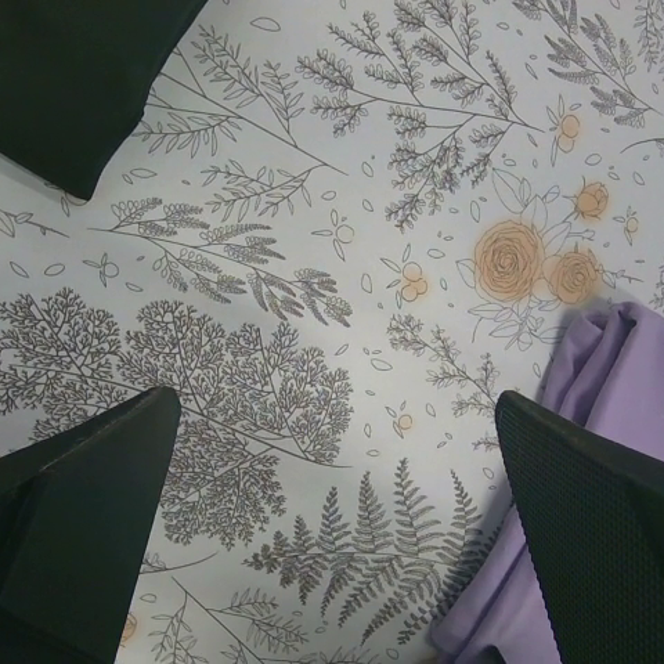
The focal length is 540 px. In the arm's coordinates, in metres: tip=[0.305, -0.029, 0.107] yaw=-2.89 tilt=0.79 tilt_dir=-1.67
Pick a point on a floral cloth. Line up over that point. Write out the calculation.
Floral cloth: at (365, 204)
Going straight down, the gripper lands at: (265, 348)
Error right in the image ≈ 0.045 m
Error up in the image ≈ 0.062 m
Image right, in the arm's axes = (cos(yaw), sin(yaw)) = (cos(-2.89), sin(-2.89)) = (-0.969, -0.249)
Image up, in the arm's axes = (-sin(yaw), cos(yaw)) = (0.249, -0.969)
Move = error right × image right + error up × image up = 0.045 × (-0.969, -0.249) + 0.062 × (0.249, -0.969) = (-0.028, -0.071) m
Goal = tip + move = (0.305, -0.029) + (-0.028, -0.071) = (0.277, -0.100) m
Length of the move = √((-0.028)² + (-0.071)²) = 0.076 m
Lined up to begin with (within 0.02 m)? 0.076 ≥ 0.02, so no
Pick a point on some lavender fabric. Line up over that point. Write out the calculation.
Lavender fabric: at (630, 379)
Going straight down, the gripper lands at: (265, 348)
Error right in the image ≈ 0.172 m
Error up in the image ≈ -0.019 m
Image right, in the arm's axes = (cos(yaw), sin(yaw)) = (cos(-2.89), sin(-2.89)) = (-0.969, -0.249)
Image up, in the arm's axes = (-sin(yaw), cos(yaw)) = (0.249, -0.969)
Move = error right × image right + error up × image up = 0.172 × (-0.969, -0.249) + (-0.019) × (0.249, -0.969) = (-0.171, -0.024) m
Goal = tip + move = (0.305, -0.029) + (-0.171, -0.024) = (0.134, -0.053) m
Length of the move = √((-0.171)² + (-0.024)²) = 0.173 m
Lined up to begin with (within 0.02 m)? 0.173 ≥ 0.02, so no
